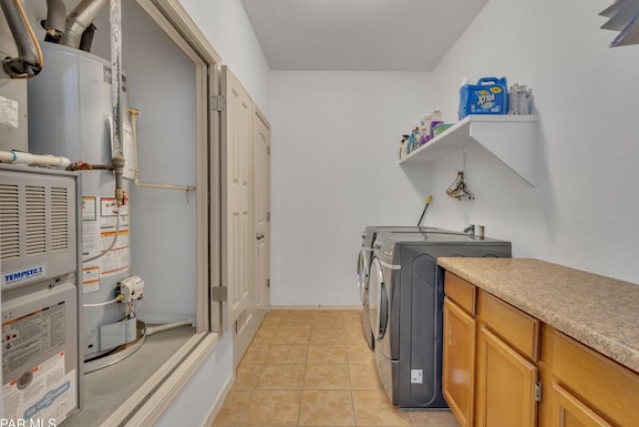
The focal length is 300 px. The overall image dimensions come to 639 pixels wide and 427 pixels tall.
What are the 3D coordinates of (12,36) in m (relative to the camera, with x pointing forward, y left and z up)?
(0.83, 0.81, 0.47)

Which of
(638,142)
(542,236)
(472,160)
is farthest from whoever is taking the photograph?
(472,160)

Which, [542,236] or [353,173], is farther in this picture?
[353,173]

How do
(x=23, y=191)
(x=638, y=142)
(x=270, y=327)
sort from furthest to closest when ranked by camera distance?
(x=270, y=327) → (x=638, y=142) → (x=23, y=191)

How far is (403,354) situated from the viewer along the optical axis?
1757mm

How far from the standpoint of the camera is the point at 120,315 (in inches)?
61.2

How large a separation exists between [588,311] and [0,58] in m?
1.78

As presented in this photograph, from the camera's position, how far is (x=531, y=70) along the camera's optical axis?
64.3 inches

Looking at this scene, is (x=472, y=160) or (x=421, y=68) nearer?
(x=472, y=160)

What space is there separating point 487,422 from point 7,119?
197cm

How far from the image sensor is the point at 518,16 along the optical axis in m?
1.75

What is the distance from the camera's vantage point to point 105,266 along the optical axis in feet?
4.90

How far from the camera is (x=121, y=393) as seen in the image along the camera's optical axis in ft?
4.13

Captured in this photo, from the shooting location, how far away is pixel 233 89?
184 cm

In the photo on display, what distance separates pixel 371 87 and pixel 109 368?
3188 millimetres

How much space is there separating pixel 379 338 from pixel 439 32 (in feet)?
8.24

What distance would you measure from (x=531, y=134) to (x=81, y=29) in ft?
7.51

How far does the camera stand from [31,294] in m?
0.85

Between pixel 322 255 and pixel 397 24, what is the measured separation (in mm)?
2295

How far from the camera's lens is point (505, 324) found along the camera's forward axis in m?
1.10

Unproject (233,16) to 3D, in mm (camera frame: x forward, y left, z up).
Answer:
(2026, 574, 1324)

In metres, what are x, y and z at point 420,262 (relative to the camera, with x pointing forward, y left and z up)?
(1.75, -0.60, -0.29)
